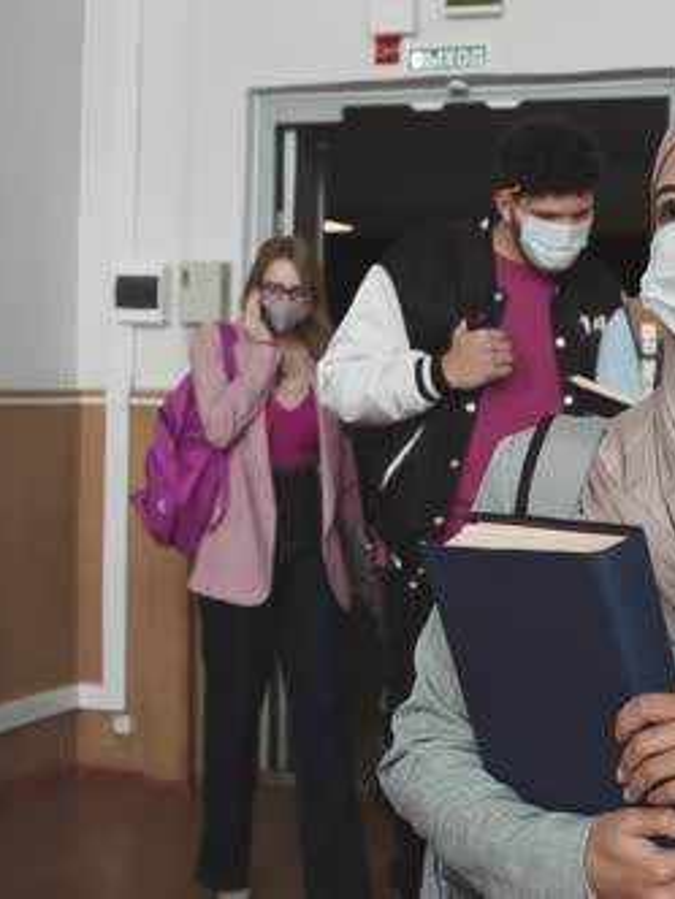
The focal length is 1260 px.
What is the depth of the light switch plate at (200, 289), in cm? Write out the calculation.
Edge pixels: (203, 260), (203, 323)
Real size ≈ 19.3 cm
Size in the image = 323 − 260 = 63 px
Distance = focal length × real size ÷ size in the image = 1260 × 19.3 ÷ 63 = 386.0 cm
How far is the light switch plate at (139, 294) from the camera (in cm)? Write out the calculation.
Edge pixels: (139, 263), (139, 325)
Real size ≈ 19.3 cm
Size in the image = 325 − 263 = 62 px
Distance = focal length × real size ÷ size in the image = 1260 × 19.3 ÷ 62 = 392.2 cm
